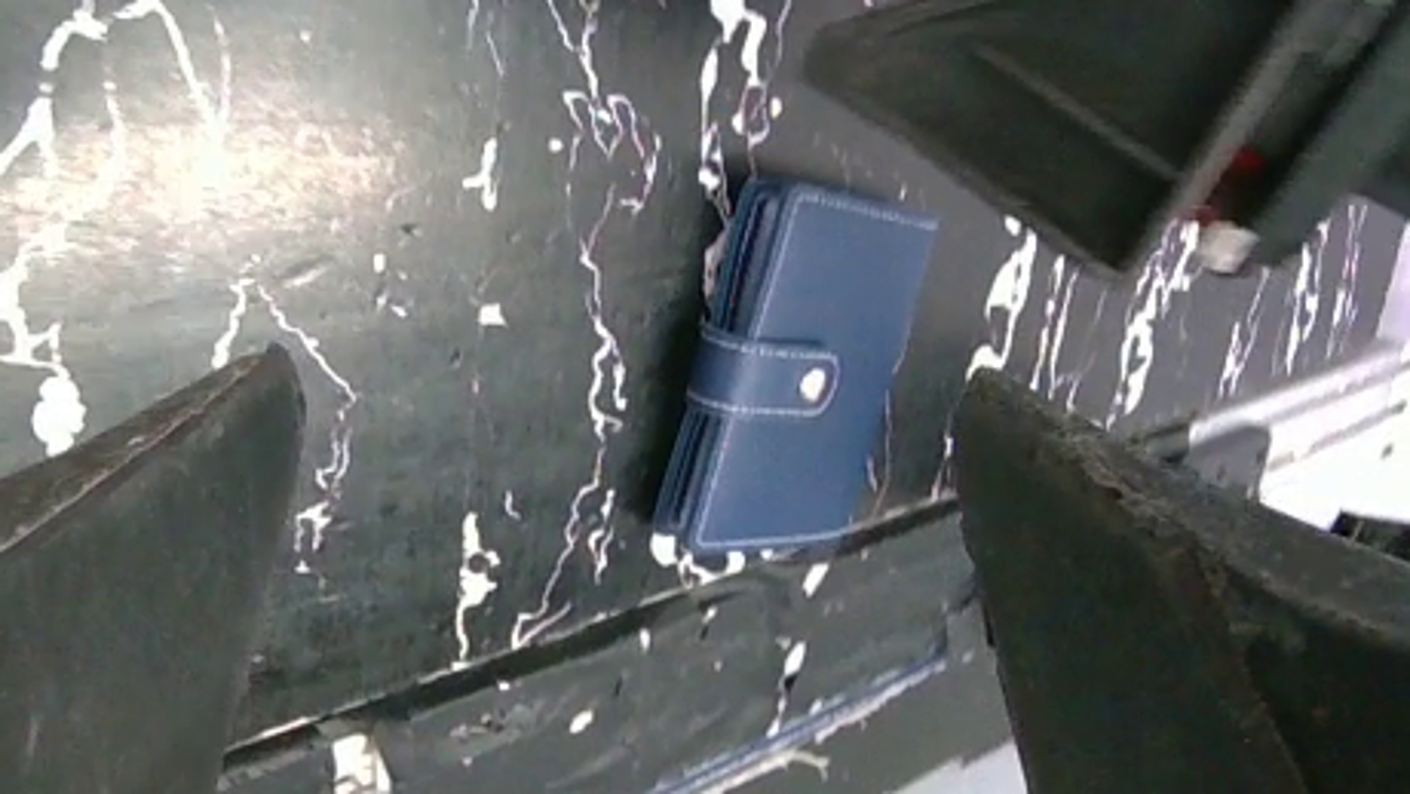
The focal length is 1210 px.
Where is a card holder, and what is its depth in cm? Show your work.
Location: (801, 338)
Endpoints: (748, 550), (840, 194)
Span in pixels = sqrt((840 - 748)^2 + (550 - 194)^2) = 368 px
True span: about 10.2 cm
Depth = focal length * true span / span in pixels = 1210 * 10.2 / 368 = 33.5 cm
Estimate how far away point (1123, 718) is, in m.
0.09
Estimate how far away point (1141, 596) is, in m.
0.09
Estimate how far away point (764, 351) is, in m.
0.31
